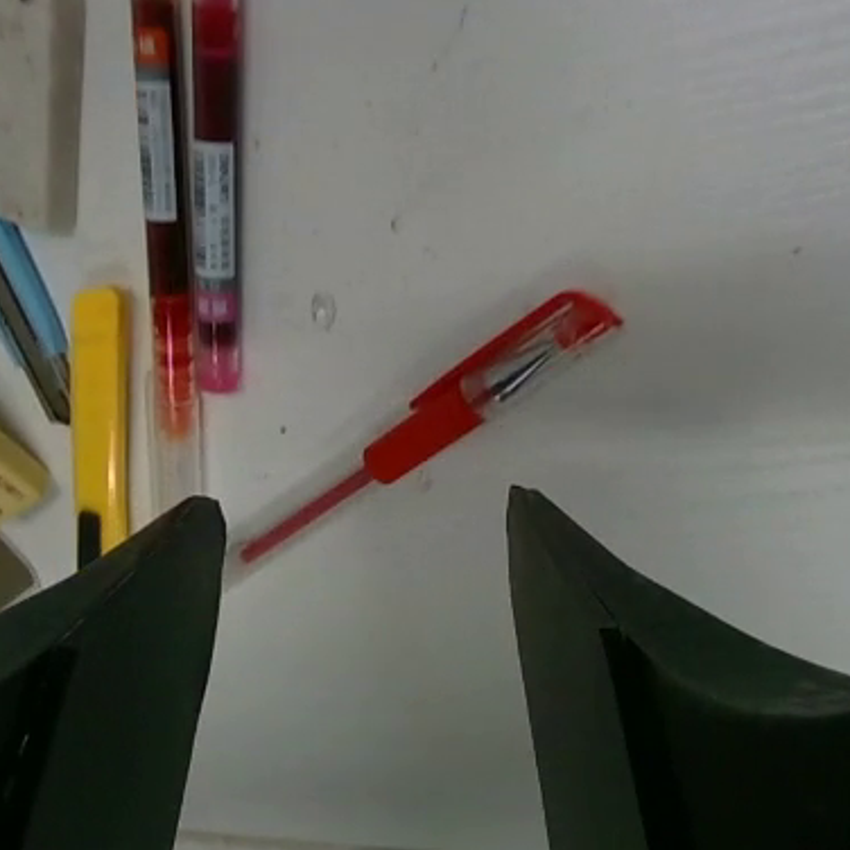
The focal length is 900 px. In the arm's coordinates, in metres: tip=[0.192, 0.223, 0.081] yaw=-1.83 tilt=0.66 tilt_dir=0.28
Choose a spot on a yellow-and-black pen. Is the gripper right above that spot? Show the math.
Yellow-and-black pen: at (98, 414)
Where the gripper would land: (459, 413)
Offset right in the picture ≈ -0.094 m
Offset up in the picture ≈ -0.011 m
Picture right, in the arm's axes = (cos(yaw), sin(yaw)) = (cos(-1.83), sin(-1.83)) = (-0.256, -0.967)
Picture up, in the arm's axes = (-sin(yaw), cos(yaw)) = (0.967, -0.256)
Move = offset right · picture right + offset up · picture up = -0.094 · (-0.256, -0.967) + (-0.011) · (0.967, -0.256) = (0.013, 0.094) m
New position = tip + move = (0.192, 0.223) + (0.013, 0.094) = (0.205, 0.317) m
Distance to move = √(0.013² + 0.094²) = 0.095 m
Lined up (within 0.02 m)? 0.095 ≥ 0.02, so no
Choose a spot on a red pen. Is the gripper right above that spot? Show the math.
Red pen: at (423, 430)
Where the gripper would land: (459, 413)
Offset right in the picture ≈ -0.008 m
Offset up in the picture ≈ -0.005 m
Picture right, in the arm's axes = (cos(yaw), sin(yaw)) = (cos(-1.83), sin(-1.83)) = (-0.256, -0.967)
Picture up, in the arm's axes = (-sin(yaw), cos(yaw)) = (0.967, -0.256)
Move = offset right · picture right + offset up · picture up = -0.008 · (-0.256, -0.967) + (-0.005) · (0.967, -0.256) = (-0.003, 0.009) m
New position = tip + move = (0.192, 0.223) + (-0.003, 0.009) = (0.189, 0.232) m
Distance to move = √((-0.003)² + 0.009²) = 0.009 m
Lined up (within 0.02 m)? 0.009 < 0.02, so yes
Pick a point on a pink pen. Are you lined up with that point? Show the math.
Pink pen: at (215, 163)
Where the gripper would land: (459, 413)
Offset right in the picture ≈ -0.053 m
Offset up in the picture ≈ 0.052 m
Picture right, in the arm's axes = (cos(yaw), sin(yaw)) = (cos(-1.83), sin(-1.83)) = (-0.256, -0.967)
Picture up, in the arm's axes = (-sin(yaw), cos(yaw)) = (0.967, -0.256)
Move = offset right · picture right + offset up · picture up = -0.053 · (-0.256, -0.967) + 0.052 · (0.967, -0.256) = (0.064, 0.038) m
New position = tip + move = (0.192, 0.223) + (0.064, 0.038) = (0.256, 0.261) m
Distance to move = √(0.064² + 0.038²) = 0.074 m
Lined up (within 0.02 m)? 0.074 ≥ 0.02, so no
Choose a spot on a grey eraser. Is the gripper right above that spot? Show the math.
Grey eraser: at (30, 59)
Where the gripper would land: (459, 413)
Offset right in the picture ≈ -0.094 m
Offset up in the picture ≈ 0.074 m
Picture right, in the arm's axes = (cos(yaw), sin(yaw)) = (cos(-1.83), sin(-1.83)) = (-0.256, -0.967)
Picture up, in the arm's axes = (-sin(yaw), cos(yaw)) = (0.967, -0.256)
Move = offset right · picture right + offset up · picture up = -0.094 · (-0.256, -0.967) + 0.074 · (0.967, -0.256) = (0.096, 0.072) m
New position = tip + move = (0.192, 0.223) + (0.096, 0.072) = (0.288, 0.295) m
Distance to move = √(0.096² + 0.072²) = 0.120 m
Lined up (within 0.02 m)? 0.120 ≥ 0.02, so no
